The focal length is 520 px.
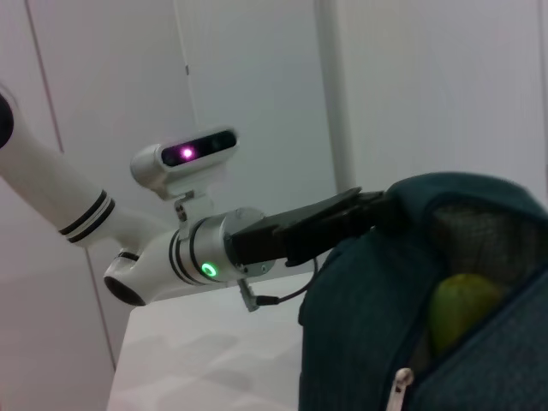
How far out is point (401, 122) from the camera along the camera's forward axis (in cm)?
102.6

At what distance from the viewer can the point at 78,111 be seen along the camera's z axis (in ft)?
4.032

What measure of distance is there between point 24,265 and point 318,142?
2.803 ft

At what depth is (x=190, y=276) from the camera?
451mm

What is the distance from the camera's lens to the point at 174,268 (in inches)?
18.15

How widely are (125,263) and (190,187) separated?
125 millimetres

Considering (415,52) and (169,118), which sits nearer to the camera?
(415,52)

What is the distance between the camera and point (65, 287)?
56.34 inches

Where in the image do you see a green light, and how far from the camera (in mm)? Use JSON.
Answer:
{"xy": [206, 270], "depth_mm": 427}

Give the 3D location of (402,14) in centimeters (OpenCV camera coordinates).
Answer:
(22.1, -34.8, 94.3)

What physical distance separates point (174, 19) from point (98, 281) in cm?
71.9

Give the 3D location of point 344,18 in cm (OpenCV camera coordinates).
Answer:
(14.9, -43.4, 119.5)

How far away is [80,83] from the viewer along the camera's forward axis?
1213 millimetres

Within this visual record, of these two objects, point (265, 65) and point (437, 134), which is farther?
point (265, 65)

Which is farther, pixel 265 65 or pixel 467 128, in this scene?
pixel 265 65

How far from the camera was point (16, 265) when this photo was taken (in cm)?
140.6

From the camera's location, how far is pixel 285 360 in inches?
22.95

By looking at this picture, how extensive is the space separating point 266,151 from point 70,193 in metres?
0.860

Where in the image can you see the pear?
(461, 309)
